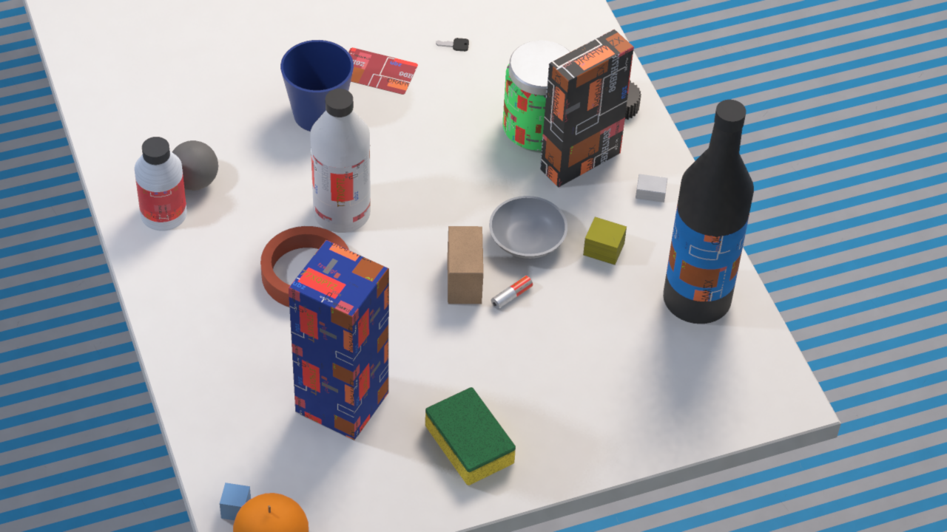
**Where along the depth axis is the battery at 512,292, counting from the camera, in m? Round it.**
2.4

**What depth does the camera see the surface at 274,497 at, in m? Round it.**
2.1

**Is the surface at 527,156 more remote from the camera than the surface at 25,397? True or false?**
False

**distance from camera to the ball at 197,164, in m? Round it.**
2.4

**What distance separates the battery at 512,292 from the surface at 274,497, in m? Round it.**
0.4

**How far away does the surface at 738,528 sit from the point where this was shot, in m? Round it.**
3.2

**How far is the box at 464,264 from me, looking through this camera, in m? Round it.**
2.3

